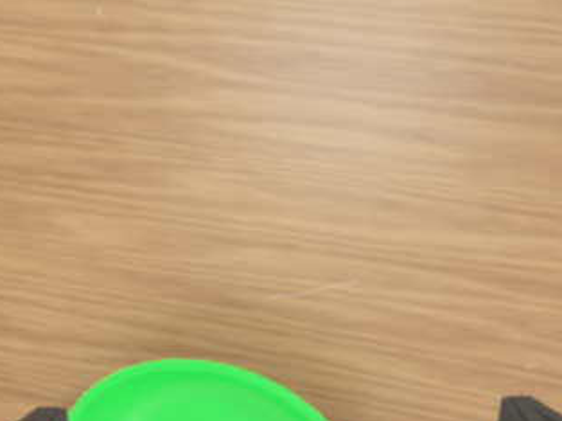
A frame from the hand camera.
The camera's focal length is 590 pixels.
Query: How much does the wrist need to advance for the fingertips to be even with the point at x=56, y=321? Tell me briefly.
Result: Something like 6.8 cm.
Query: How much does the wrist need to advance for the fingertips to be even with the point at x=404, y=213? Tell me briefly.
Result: Something like 4.8 cm.
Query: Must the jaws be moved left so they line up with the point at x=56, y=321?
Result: Yes
